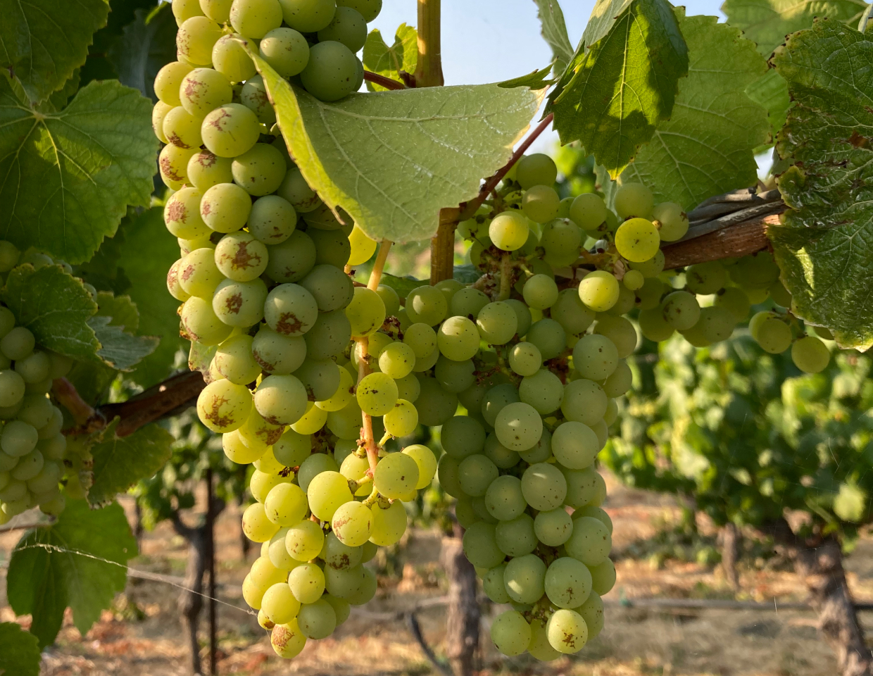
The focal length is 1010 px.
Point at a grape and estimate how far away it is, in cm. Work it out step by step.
Position in the image: (230, 129)
Opposite edges: (204, 138), (257, 120)
Span in the image = sqrt((257 - 204)**2 + (138 - 120)**2) = 56 px
True span ~ 1.4 cm
Depth = focal length * true span / span in the image = 1010 * 1.4 / 56 = 25.2 cm
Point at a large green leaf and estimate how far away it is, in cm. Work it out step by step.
Position in the image: (400, 146)
Opposite edges: (290, 149), (520, 136)
Span in the image = sqrt((520 - 290)**2 + (149 - 136)**2) = 230 px
True span ~ 5.9 cm
Depth = focal length * true span / span in the image = 1010 * 5.9 / 230 = 25.9 cm
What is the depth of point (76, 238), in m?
0.392
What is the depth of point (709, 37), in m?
0.361
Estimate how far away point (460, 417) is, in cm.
32.3
